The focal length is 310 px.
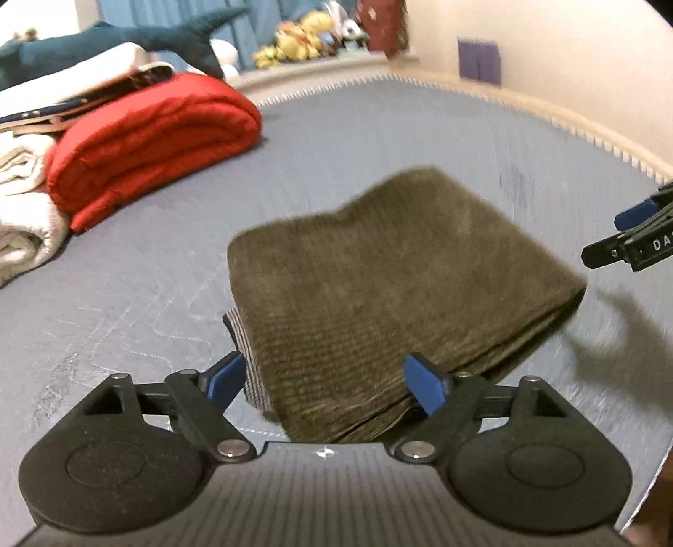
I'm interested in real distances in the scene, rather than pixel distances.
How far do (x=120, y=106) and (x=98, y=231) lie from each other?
1.057ft

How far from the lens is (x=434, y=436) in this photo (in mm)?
66

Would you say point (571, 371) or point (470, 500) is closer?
point (470, 500)

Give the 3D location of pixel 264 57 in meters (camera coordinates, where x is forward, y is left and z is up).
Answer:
(1.295, 0.324, 1.148)

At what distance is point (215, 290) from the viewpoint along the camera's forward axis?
384 millimetres

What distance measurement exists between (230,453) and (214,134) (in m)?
0.807

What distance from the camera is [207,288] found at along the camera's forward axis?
0.388 metres

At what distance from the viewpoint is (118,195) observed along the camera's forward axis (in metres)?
0.668

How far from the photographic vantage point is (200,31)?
0.628 m

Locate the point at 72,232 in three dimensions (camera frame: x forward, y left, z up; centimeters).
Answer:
(66.9, 72.8, 13.7)

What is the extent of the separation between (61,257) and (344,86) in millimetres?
1321

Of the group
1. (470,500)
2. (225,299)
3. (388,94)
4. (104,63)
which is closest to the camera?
(470,500)

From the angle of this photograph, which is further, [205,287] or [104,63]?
[104,63]

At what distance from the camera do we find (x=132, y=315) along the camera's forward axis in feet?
1.223

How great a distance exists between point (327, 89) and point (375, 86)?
0.716 ft

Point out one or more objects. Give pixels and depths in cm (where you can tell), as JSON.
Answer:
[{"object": "folded red blanket", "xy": [152, 142], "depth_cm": 63.2}, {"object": "plush shark", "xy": [105, 42]}, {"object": "olive-brown corduroy pants", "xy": [378, 286]}]

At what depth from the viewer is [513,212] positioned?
15.95 inches

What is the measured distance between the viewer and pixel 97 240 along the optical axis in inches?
22.90
